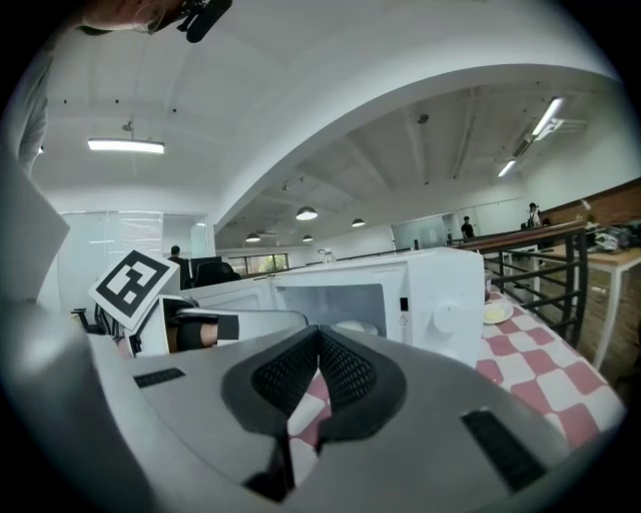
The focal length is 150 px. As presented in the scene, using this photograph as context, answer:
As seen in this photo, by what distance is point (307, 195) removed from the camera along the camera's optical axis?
4265 millimetres

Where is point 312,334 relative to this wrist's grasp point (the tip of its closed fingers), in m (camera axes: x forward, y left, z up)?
(-0.011, -0.001, -0.001)

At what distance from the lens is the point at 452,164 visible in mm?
2924

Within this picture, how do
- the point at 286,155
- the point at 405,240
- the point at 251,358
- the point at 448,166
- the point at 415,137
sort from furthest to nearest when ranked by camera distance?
the point at 405,240
the point at 448,166
the point at 415,137
the point at 286,155
the point at 251,358

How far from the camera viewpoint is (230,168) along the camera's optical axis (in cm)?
237.8

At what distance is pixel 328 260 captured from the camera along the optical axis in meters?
0.73

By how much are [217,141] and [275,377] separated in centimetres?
365.3

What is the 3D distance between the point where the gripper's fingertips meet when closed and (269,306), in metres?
0.31

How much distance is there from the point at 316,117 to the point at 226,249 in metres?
4.90

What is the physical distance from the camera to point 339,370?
7.8 centimetres

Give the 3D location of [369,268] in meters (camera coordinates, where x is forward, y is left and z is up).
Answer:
(0.241, -0.077, -0.022)

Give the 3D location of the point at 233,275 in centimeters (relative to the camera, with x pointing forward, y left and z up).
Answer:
(129.3, 82.4, -19.2)

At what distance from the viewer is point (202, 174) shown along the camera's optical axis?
2.62 metres

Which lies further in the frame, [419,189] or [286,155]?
[419,189]

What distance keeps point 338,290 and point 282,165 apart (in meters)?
1.56

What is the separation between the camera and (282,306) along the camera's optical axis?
39.7 centimetres

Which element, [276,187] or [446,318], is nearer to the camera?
[446,318]

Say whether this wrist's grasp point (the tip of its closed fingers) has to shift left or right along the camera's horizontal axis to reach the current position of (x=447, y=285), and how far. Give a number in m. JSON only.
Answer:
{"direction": "right", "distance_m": 0.159}

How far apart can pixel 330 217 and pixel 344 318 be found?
537.5cm

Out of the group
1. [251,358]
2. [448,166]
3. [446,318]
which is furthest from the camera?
[448,166]

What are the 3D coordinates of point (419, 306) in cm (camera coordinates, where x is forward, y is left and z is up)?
(17.3, -12.7, -6.8)

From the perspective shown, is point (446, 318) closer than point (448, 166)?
Yes

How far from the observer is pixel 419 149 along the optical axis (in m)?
2.63

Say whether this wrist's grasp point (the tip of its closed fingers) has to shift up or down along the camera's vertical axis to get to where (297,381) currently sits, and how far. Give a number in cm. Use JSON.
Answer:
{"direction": "down", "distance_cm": 2.6}

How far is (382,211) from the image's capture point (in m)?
4.92

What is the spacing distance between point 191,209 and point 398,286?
3.75 m

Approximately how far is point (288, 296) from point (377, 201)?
212.42 inches
